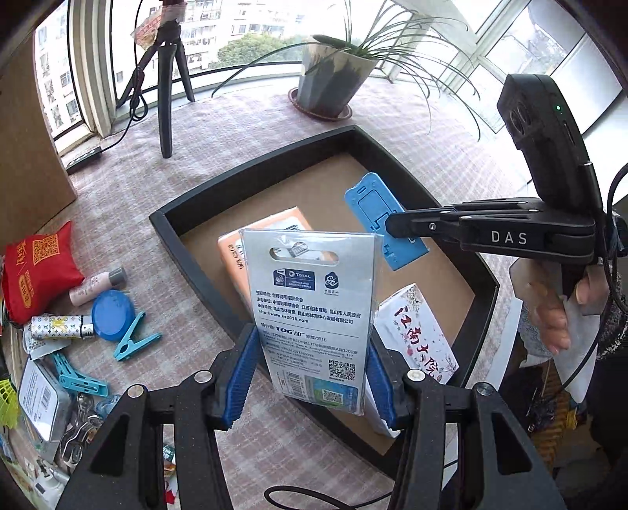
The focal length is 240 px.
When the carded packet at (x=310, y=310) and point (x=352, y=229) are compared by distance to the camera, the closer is the carded packet at (x=310, y=310).
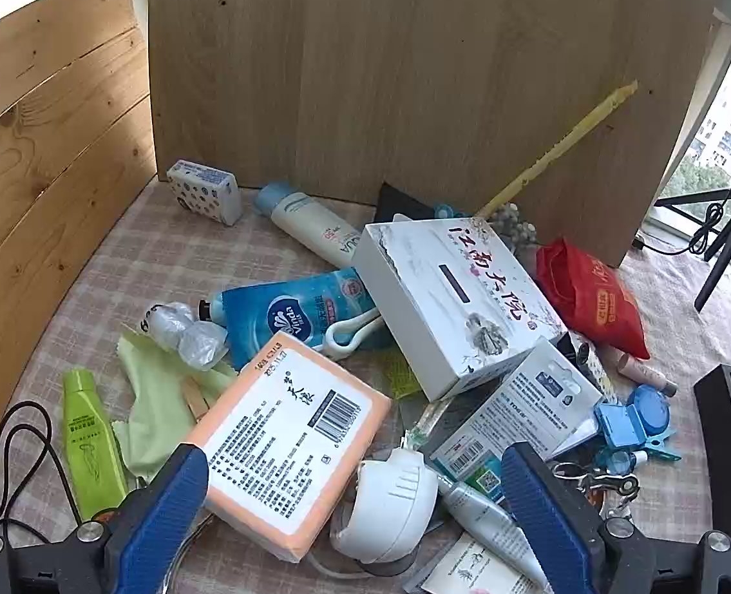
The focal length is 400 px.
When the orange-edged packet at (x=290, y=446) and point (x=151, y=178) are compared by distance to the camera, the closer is the orange-edged packet at (x=290, y=446).
